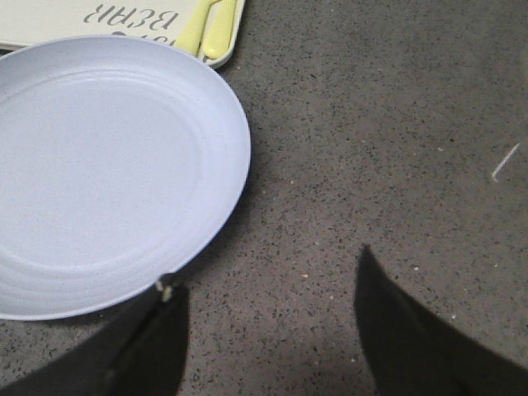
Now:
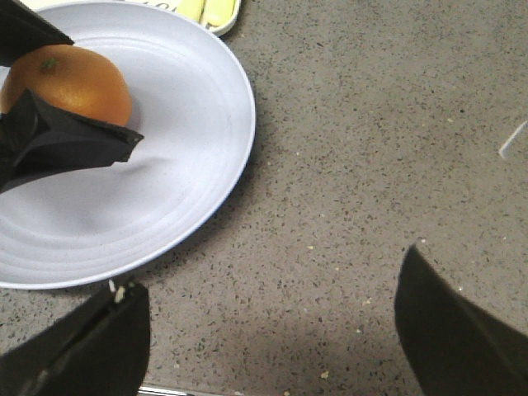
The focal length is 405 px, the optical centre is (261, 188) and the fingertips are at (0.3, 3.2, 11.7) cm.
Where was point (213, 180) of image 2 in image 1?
[210, 209]
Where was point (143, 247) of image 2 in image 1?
[140, 276]
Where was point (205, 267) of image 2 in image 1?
[200, 296]
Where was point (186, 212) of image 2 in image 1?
[183, 241]
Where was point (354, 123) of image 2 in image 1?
[347, 152]
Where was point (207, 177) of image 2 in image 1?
[204, 206]
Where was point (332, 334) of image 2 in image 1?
[327, 364]
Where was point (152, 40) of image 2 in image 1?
[150, 72]
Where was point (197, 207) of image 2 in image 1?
[193, 236]
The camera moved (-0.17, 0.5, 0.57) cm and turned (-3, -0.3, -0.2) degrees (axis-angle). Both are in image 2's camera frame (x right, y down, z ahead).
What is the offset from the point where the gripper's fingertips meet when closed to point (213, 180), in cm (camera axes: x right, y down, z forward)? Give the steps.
Match in image 1: (210, 209)
Lens distortion: small
With the camera's turn undone = (210, 209) rotated by (3, 0.3, 0.2) degrees = (212, 188)
Disparity in y = 188 - 180 = 8 px, too small to triangulate
Depth ~ 26.1 cm
Right of the camera = (x - centre x) * depth / focal length = (213 - 261) * 26.1 / 405 = -3.1 cm
Down from the camera = (y - centre y) * depth / focal length = (180 - 188) * 26.1 / 405 = -0.5 cm
Offset = (right, down, depth) - fingertips = (-3.1, -0.5, 26.1) - (0.3, 3.2, 11.7) = (-3.4, -3.7, 14.4) cm
If I closed now, would that point be between the fingertips? no
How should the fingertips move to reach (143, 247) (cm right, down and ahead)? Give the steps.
Match in image 1: (140, 276)
Lens distortion: small
With the camera's turn undone = (140, 276) rotated by (3, 0.3, 0.2) degrees = (143, 253)
Disparity in y = 253 - 247 = 6 px, too small to triangulate
Depth ~ 23.8 cm
Right of the camera = (x - centre x) * depth / focal length = (143 - 261) * 23.8 / 405 = -6.9 cm
Down from the camera = (y - centre y) * depth / focal length = (247 - 188) * 23.8 / 405 = 3.5 cm
Offset = (right, down, depth) - fingertips = (-6.9, 3.5, 23.8) - (0.3, 3.2, 11.7) = (-7.2, 0.3, 12.1) cm
If I closed now, would that point be between the fingertips? no
